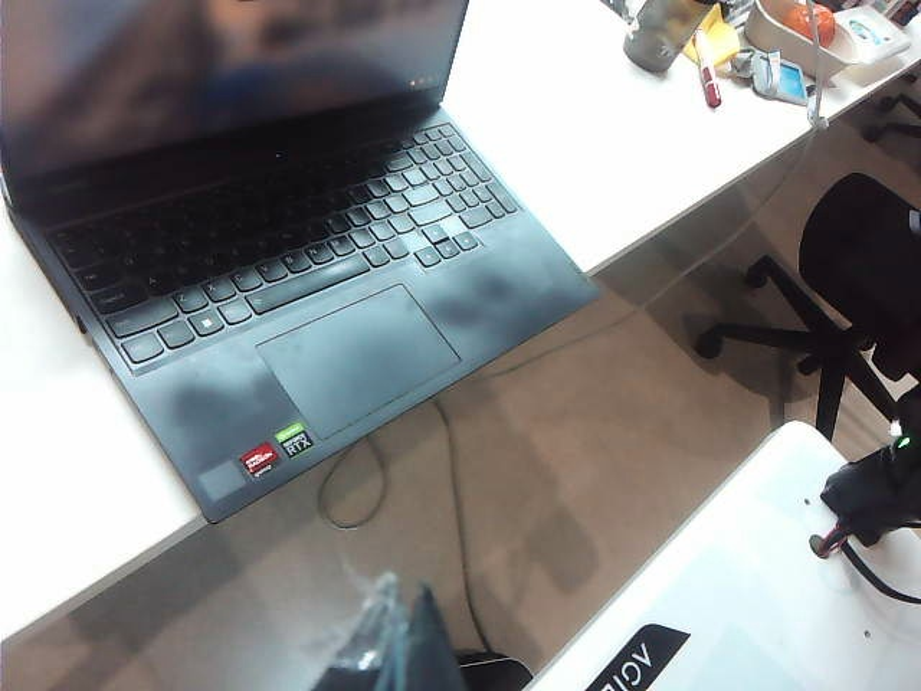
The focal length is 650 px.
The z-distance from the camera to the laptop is nineteen inches.
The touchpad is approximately three inches in width.
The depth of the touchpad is seventeen inches.
